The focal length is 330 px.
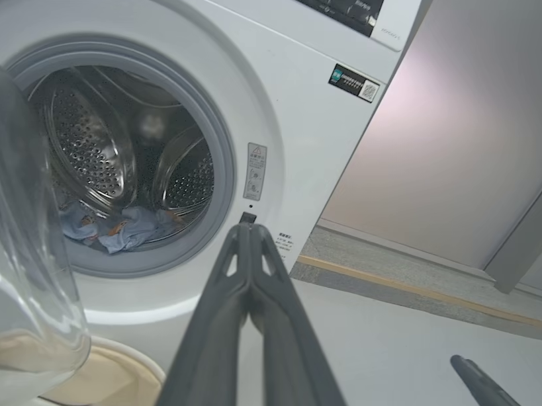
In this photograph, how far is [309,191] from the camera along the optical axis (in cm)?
46.5

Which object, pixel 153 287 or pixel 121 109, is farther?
pixel 121 109

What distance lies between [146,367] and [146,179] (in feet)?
1.502

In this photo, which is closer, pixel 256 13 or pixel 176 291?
pixel 256 13

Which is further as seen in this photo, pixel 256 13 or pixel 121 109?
pixel 121 109

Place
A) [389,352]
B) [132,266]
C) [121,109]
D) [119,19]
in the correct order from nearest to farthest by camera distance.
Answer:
[119,19] → [132,266] → [121,109] → [389,352]

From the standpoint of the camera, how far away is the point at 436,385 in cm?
101.1

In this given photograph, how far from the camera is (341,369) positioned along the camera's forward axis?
0.936 metres

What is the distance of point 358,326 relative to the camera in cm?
114.0

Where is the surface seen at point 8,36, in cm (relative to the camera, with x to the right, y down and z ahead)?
(-29.1, -18.5, 33.6)

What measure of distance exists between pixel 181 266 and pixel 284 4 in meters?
0.390

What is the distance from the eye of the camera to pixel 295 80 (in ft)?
1.296

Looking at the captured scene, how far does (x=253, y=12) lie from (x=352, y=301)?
3.676ft

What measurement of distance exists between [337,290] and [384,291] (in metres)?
0.195

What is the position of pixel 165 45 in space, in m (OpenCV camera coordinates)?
(-0.123, -0.183, 0.369)

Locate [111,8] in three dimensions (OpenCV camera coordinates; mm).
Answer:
(-175, -214, 341)

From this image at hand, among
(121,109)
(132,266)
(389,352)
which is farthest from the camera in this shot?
(389,352)

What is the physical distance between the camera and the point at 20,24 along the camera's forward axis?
0.332 metres

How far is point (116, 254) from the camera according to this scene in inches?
20.48

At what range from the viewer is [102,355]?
0.511m

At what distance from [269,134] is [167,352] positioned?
409mm

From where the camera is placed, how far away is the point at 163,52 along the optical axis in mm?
372

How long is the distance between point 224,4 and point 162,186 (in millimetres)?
540
